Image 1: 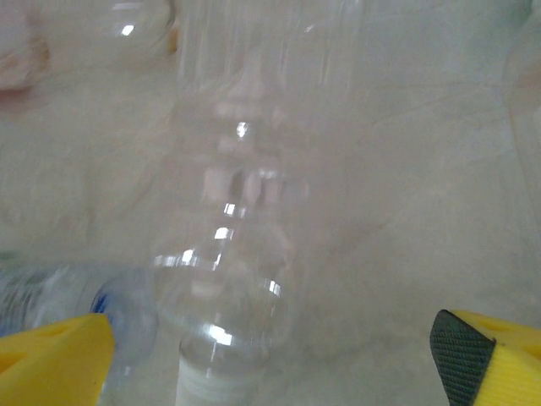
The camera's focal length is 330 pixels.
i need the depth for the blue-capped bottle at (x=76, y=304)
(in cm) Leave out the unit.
11.3
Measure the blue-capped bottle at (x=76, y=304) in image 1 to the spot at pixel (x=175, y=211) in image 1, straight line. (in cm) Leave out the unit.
6.0
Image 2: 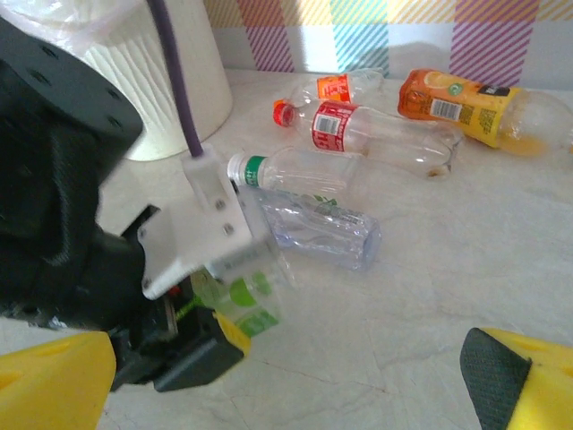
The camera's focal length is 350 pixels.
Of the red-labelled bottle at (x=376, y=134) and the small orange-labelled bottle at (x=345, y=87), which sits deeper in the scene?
small orange-labelled bottle
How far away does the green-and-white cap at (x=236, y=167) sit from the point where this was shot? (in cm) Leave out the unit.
41.8
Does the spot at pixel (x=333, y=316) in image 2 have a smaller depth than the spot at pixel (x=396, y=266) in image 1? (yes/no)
No.
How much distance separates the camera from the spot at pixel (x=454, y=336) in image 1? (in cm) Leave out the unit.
8.2
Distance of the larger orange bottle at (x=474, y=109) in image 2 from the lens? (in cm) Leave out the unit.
37.1
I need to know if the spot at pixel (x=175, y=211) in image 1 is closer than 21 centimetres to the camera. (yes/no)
Yes.
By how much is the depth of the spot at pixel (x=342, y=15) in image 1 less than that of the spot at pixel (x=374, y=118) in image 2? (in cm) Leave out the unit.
24.8
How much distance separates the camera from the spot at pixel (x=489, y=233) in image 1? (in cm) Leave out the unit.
12.4
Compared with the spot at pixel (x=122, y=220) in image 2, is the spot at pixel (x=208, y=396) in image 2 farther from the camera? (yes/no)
No.
